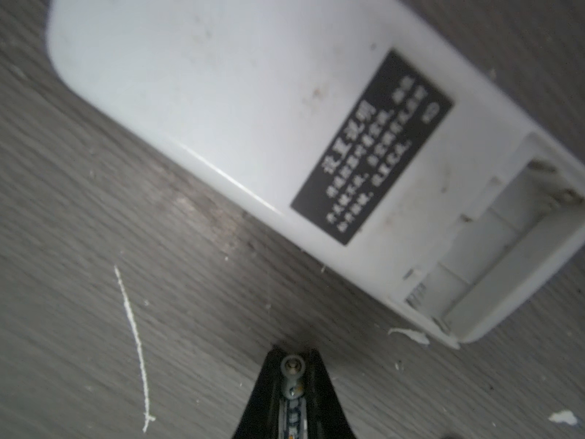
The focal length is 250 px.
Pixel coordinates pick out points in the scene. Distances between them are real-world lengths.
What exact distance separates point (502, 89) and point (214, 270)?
9.9cm

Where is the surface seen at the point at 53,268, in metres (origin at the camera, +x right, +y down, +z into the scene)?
(-0.086, 0.017, 0.090)

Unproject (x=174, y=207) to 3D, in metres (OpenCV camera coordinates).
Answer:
(-0.038, -0.003, 0.081)

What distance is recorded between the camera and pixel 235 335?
0.308 feet

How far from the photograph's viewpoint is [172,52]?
5.2cm

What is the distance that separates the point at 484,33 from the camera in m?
0.063

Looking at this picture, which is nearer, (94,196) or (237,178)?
(237,178)

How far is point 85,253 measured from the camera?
0.087m

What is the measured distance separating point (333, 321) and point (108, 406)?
10.8cm

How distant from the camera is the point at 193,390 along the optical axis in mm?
103

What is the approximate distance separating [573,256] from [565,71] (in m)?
0.053

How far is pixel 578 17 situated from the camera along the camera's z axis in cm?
6.1

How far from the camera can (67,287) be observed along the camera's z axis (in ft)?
0.301

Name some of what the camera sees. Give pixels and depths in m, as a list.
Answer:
- remote control (263,114): 0.054 m
- long thin white scrap (139,345): 0.098 m
- battery (292,375): 0.079 m

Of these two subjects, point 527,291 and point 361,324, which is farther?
point 361,324

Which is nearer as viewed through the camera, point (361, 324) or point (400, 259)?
point (400, 259)

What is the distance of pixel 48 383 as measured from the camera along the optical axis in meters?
0.107

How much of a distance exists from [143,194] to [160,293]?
1.36 inches
